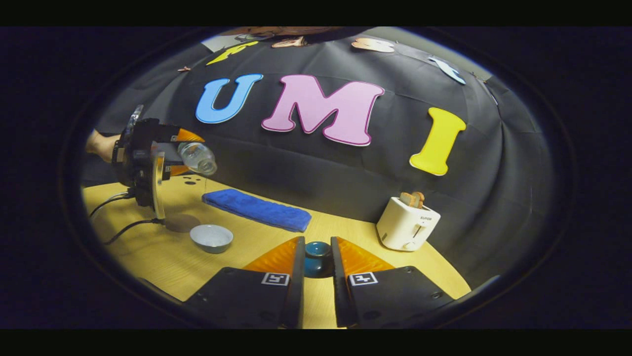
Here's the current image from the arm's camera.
dist the spot at pixel (258, 139) to the spot at pixel (347, 261) (cm):
54.2
sensor-to-spot at pixel (242, 250) distance (cm):
25.5
camera depth of the spot at pixel (347, 261) (cm):
9.5
the spot at pixel (357, 115) depth from viewpoint (cm):
42.4
